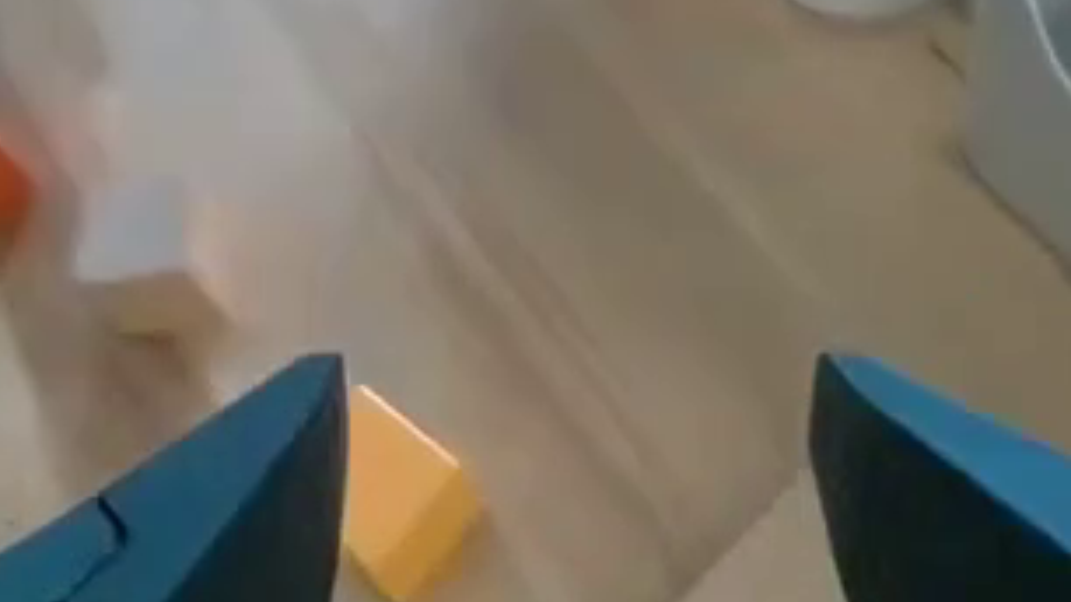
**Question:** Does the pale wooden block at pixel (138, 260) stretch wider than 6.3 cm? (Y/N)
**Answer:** N

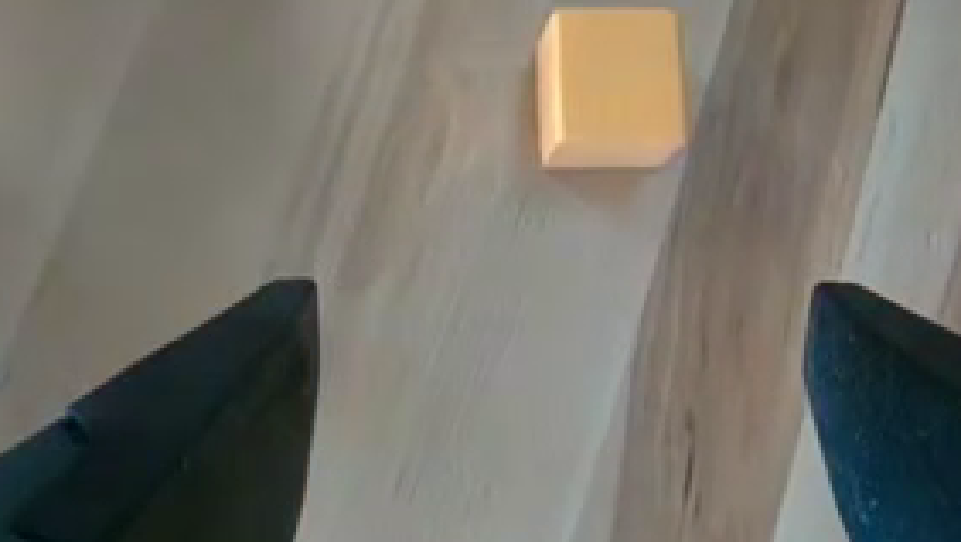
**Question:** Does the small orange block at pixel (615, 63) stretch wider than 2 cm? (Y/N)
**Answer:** Y

